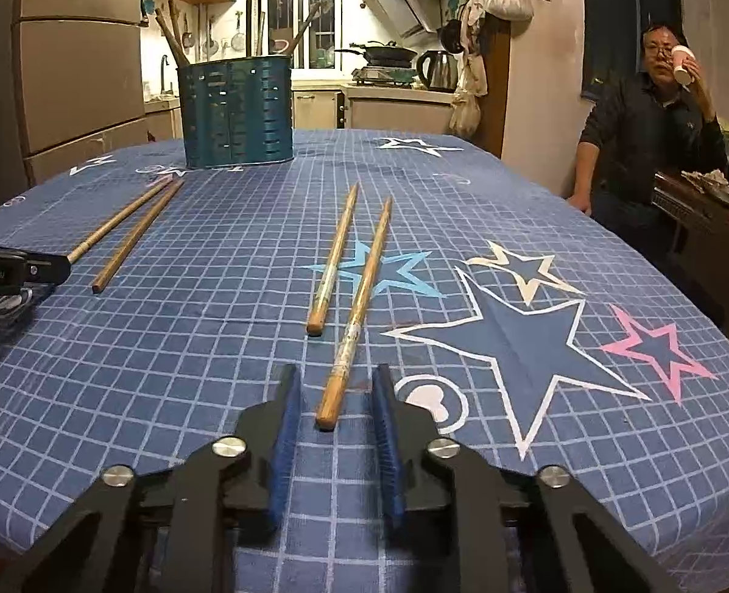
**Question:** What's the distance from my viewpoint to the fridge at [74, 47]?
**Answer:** 23.1 inches.

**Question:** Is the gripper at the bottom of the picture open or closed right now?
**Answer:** The gripper is open, with a gap between its two fingers.

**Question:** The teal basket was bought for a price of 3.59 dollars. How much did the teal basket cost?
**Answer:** The teal basket cost 3.59 dollars.

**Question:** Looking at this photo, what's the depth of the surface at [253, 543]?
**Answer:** 3.2 inches.

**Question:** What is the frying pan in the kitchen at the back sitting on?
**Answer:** The frying pan is sitting on a stove.

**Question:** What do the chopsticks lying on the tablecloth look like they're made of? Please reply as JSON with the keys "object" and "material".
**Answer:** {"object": "chopsticks", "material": "wood"}

